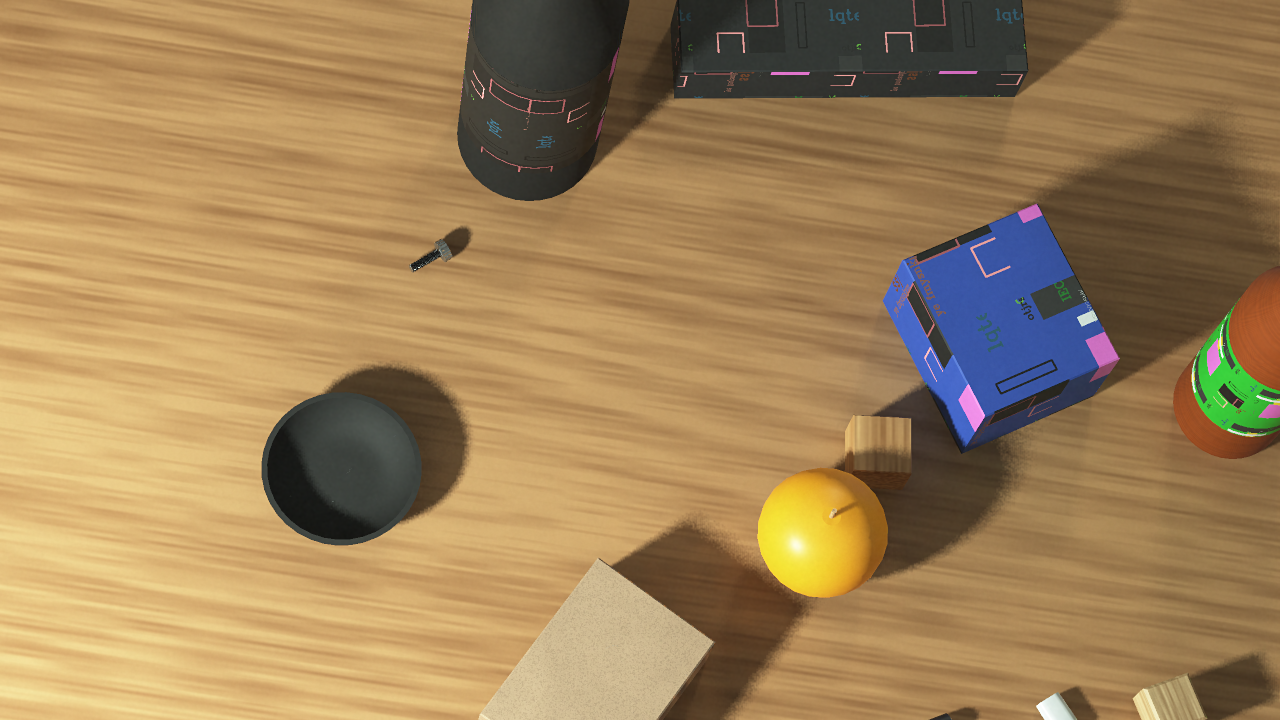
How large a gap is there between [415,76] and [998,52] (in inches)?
12.37

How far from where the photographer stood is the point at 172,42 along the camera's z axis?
1839mm

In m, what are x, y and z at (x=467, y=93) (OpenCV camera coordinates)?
(-0.089, -0.137, 1.757)

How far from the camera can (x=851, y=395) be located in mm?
1812

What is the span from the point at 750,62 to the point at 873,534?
27.1cm

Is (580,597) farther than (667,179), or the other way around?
(667,179)

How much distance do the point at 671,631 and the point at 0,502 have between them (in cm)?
35.0

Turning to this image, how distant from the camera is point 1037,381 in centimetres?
175.5

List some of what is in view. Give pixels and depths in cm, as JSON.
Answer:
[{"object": "bowl", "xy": [341, 468], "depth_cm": 176.8}]

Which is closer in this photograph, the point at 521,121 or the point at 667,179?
the point at 521,121

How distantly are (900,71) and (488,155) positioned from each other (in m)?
0.23

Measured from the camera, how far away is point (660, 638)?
1717 millimetres

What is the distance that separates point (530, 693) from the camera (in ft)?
5.58

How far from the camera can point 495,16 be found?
164.9cm

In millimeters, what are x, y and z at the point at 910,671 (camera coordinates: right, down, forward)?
(140, 161, 1767)

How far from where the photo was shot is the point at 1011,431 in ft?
5.94

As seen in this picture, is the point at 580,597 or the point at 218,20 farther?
the point at 218,20

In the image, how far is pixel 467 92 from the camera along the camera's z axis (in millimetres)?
1757
